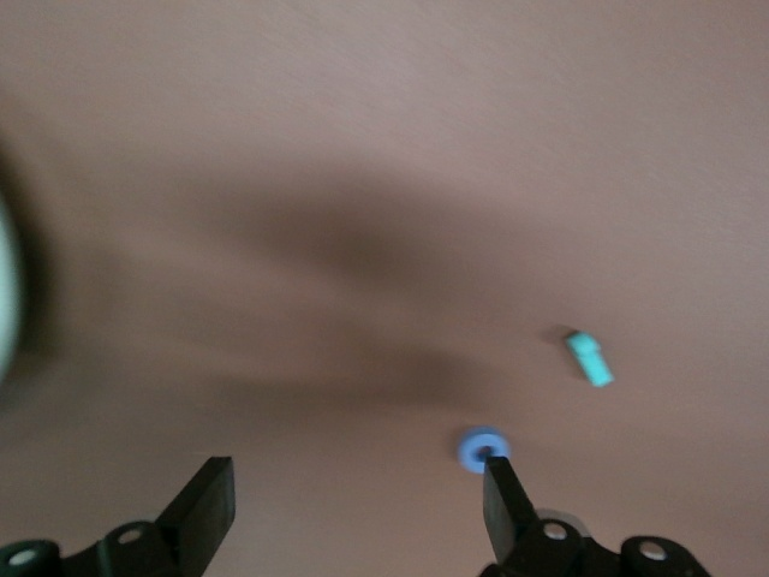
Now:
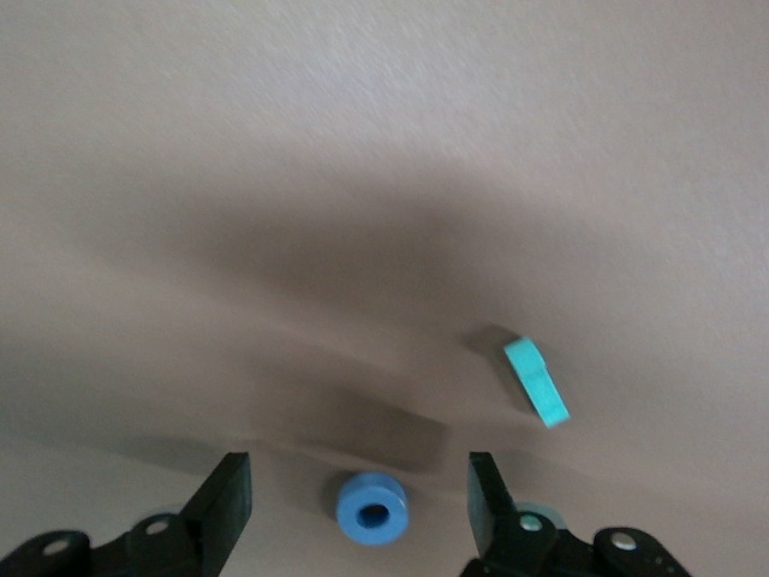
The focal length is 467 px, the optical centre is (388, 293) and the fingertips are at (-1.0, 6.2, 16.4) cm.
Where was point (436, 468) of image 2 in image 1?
[523, 420]
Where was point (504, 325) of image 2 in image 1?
[566, 324]
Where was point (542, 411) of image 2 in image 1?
[592, 377]
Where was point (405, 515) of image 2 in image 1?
[508, 451]
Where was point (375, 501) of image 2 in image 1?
[485, 443]
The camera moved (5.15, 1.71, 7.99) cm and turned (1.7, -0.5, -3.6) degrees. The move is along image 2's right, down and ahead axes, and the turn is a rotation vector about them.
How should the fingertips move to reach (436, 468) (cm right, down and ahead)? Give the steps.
Match in image 1: (523, 420)
Lens distortion: small
Without the rotation = (523, 420) rotated by (-1.7, 0.5, 3.6) degrees = (520, 444)
Parallax in x = 520 − 436 = 84 px
Pixels from centre = 520 − 388 = 132 px
Depth = (focal length × move right − pixels from centre × move ahead) / parallax = (467 × 5.15 − 132 × 7.99) / 84 = (2405.05 − 1054.68) / 84 = 1350.37 / 84 = 16.1 cm
Right of the camera = (x − centre x) × depth / focal length = (436 − 388) × 16.1 / 467 = 1.7 cm
Down from the camera = (y − centre y) × depth / focal length = (468 − 293) × 16.1 / 467 = 6.0 cm
Offset = (right, down, depth) − fingertips = (1.7, 6.0, 16.1) − (-1.0, 6.2, 16.4) = (2.7, -0.2, -0.3) cm
Between the fingers? maybe
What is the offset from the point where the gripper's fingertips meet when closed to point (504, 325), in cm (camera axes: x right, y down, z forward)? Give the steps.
Match in image 1: (566, 324)
Lens distortion: small
Without the rotation = (566, 324) rotated by (-1.7, 0.5, 3.6) degrees = (568, 349)
Parallax in x = 568 − 504 = 64 px
Pixels from centre = 568 − 388 = 180 px
Depth = (focal length × move right − pixels from centre × move ahead) / parallax = (467 × 5.15 − 180 × 7.99) / 64 = (2405.05 − 1438.2) / 64 = 966.85 / 64 = 15.1 cm
Right of the camera = (x − centre x) × depth / focal length = (504 − 388) × 15.1 / 467 = 3.8 cm
Down from the camera = (y − centre y) × depth / focal length = (325 − 293) × 15.1 / 467 = 1.0 cm
Offset = (right, down, depth) − fingertips = (3.8, 1.0, 15.1) − (-1.0, 6.2, 16.4) = (4.8, -5.2, -1.3) cm
Between the fingers? no
